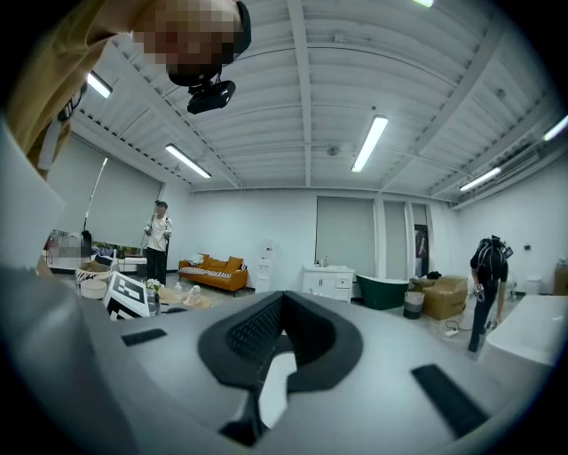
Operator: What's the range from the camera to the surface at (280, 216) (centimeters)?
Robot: 329 cm
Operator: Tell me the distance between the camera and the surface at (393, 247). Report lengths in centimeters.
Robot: 281 cm
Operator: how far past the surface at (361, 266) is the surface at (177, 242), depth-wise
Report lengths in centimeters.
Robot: 56 cm
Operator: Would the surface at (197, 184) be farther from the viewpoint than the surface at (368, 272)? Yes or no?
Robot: Yes
